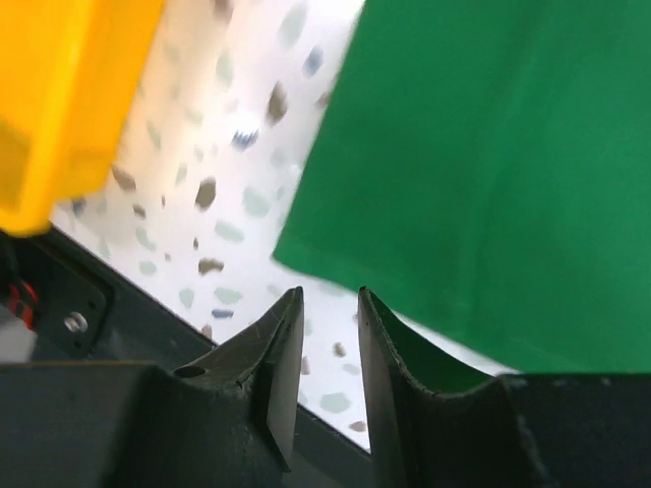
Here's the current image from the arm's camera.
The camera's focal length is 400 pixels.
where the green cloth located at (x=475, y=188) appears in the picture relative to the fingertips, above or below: Above.
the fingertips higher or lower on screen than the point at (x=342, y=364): Higher.
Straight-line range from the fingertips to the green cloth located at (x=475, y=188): 4.0 inches.
